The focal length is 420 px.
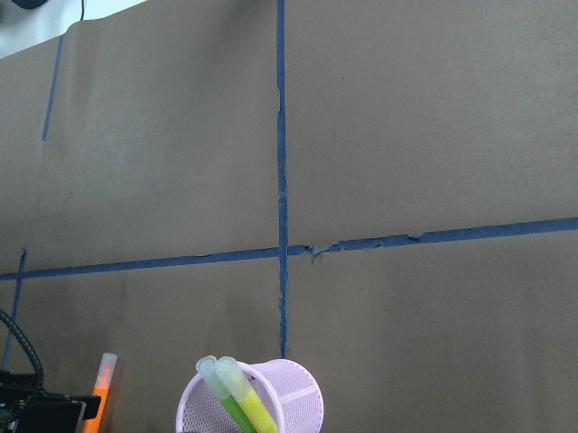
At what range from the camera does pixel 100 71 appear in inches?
24.53

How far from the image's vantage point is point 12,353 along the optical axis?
0.550 meters

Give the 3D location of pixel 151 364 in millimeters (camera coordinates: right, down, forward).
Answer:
(-152, 164, 457)

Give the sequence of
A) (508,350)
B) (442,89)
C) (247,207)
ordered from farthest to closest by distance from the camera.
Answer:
(247,207)
(442,89)
(508,350)

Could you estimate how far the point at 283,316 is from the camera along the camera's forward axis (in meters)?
0.410

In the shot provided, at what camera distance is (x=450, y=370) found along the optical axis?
1.119 feet

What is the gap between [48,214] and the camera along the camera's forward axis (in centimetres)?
59.0

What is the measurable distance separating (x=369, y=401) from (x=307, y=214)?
18.3cm

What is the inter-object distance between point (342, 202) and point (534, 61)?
21.5 centimetres

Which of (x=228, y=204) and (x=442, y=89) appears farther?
(x=228, y=204)

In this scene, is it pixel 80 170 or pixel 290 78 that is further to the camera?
pixel 80 170

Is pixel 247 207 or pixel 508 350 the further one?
pixel 247 207

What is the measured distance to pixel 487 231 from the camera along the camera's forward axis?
14.06 inches

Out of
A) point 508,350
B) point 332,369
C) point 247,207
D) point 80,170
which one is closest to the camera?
point 508,350

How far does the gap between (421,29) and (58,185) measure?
20.39 inches

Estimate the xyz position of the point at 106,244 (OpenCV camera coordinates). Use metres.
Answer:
(-0.234, 0.038, 0.530)

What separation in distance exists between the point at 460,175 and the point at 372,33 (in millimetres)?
189

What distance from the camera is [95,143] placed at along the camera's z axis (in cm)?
58.7

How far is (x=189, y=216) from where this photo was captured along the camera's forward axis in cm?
48.9

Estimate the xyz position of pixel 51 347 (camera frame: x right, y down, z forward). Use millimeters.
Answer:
(-299, 167, 523)

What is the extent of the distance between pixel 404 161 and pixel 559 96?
14.0 centimetres

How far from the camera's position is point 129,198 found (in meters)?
0.534

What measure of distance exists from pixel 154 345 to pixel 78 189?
0.258 metres
